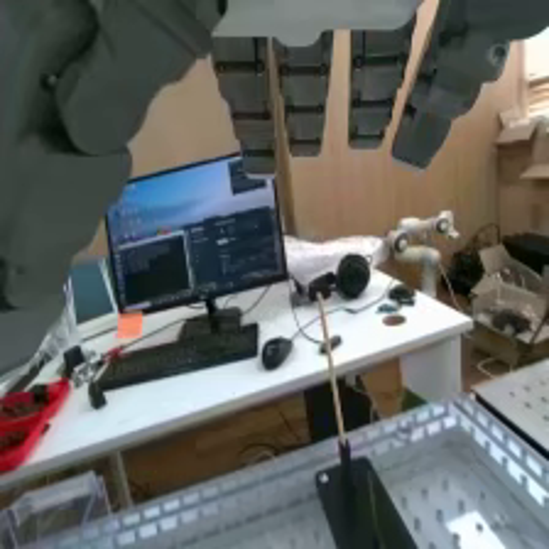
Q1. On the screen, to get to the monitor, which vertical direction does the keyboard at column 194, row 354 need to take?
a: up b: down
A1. a

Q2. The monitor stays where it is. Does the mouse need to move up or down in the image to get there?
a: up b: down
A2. a

